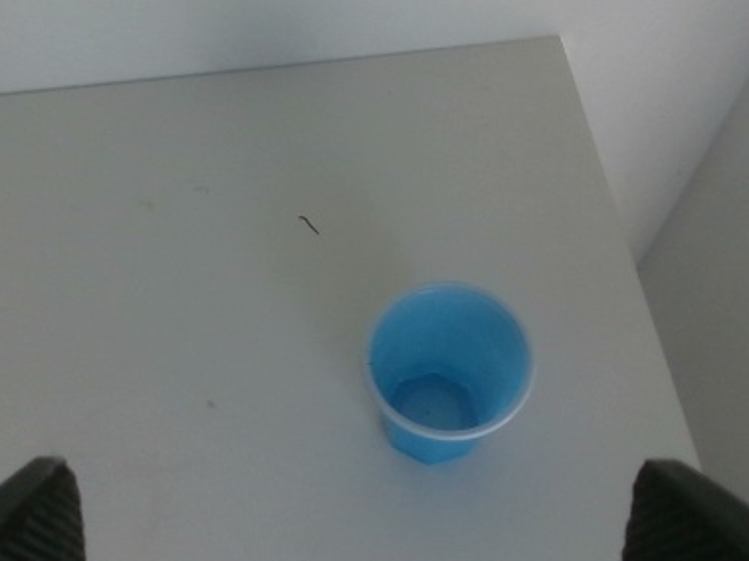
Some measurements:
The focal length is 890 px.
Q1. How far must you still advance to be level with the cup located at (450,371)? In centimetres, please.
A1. roughly 29.9 centimetres

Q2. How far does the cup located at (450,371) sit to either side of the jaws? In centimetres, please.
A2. 6.2 centimetres to the right

